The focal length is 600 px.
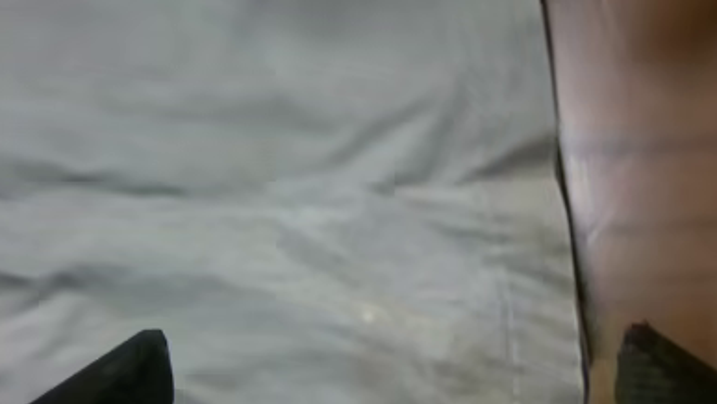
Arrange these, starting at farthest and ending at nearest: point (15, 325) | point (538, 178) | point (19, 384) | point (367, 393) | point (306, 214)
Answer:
point (19, 384)
point (15, 325)
point (367, 393)
point (306, 214)
point (538, 178)

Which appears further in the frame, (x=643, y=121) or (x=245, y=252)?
(x=245, y=252)

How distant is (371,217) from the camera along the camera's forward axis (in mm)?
158

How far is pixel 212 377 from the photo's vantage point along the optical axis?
0.721 ft

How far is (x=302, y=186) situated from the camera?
0.158 metres

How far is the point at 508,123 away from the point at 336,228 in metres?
0.056

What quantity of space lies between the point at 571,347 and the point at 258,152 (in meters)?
0.101

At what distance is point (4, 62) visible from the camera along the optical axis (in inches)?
6.23

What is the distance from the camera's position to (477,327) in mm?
172

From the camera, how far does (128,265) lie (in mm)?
195

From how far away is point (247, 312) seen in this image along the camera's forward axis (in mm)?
194

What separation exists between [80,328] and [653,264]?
0.191 metres

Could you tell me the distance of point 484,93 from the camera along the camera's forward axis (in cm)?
12.9

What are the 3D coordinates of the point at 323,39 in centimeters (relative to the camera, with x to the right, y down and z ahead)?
(-0.8, -3.6, 13.1)

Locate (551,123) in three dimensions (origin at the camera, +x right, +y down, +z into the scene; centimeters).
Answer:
(4.2, -1.7, 12.9)

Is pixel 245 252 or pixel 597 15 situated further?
pixel 245 252

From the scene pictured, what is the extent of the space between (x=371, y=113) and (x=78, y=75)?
77mm

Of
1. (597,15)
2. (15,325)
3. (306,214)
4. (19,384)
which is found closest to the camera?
(597,15)

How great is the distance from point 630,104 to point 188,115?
105 millimetres

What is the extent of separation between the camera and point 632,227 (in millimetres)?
140

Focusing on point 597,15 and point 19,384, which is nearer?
point 597,15

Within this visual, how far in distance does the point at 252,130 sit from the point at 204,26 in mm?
28

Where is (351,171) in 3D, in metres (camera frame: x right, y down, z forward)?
(-0.002, -0.008, 0.151)
